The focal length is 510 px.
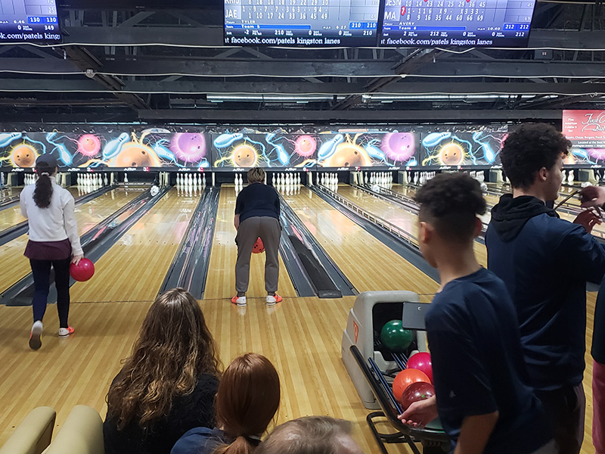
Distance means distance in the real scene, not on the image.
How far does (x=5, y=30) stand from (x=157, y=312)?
2.49 meters

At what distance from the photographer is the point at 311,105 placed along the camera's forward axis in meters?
10.4

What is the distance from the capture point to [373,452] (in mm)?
2074

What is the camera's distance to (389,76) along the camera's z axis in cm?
512

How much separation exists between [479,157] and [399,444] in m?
10.3

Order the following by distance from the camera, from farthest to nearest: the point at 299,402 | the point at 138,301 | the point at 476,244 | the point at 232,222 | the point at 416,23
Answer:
1. the point at 232,222
2. the point at 476,244
3. the point at 138,301
4. the point at 416,23
5. the point at 299,402

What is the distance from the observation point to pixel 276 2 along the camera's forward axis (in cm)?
305

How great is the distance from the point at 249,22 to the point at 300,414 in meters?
2.23

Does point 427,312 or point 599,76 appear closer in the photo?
point 427,312

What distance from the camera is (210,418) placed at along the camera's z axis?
4.58 feet

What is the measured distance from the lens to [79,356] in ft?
9.76

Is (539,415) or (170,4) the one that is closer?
(539,415)

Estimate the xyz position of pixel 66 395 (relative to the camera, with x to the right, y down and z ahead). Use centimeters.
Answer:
(-115, 82, 251)

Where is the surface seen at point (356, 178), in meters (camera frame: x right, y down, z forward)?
(1.30, -1.16, 12.41)

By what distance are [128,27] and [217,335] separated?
2202mm

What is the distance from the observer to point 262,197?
373 cm

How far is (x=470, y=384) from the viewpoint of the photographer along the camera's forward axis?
0.92 m

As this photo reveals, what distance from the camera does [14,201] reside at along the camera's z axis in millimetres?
9148

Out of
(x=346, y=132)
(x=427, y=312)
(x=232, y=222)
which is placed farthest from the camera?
(x=346, y=132)

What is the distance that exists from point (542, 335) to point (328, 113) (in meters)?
8.86

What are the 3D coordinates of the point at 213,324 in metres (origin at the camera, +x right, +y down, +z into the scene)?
(-0.61, 0.67, 3.53)

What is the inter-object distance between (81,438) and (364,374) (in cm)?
126

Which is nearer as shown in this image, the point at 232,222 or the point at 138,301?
the point at 138,301
